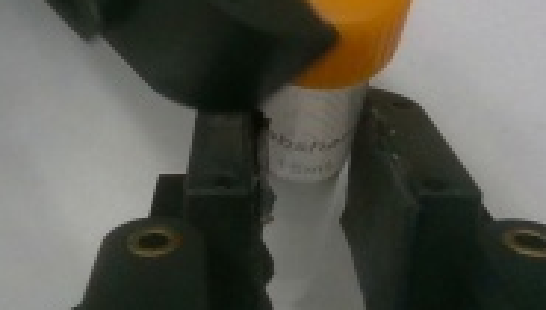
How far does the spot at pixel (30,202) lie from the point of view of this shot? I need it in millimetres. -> 213mm
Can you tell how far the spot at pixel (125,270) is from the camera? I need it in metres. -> 0.067m
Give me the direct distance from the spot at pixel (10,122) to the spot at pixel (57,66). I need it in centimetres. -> 2.9cm
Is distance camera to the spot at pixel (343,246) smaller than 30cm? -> Yes
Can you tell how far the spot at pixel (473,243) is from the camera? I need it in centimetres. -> 7.6cm
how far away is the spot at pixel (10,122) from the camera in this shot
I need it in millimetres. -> 228mm
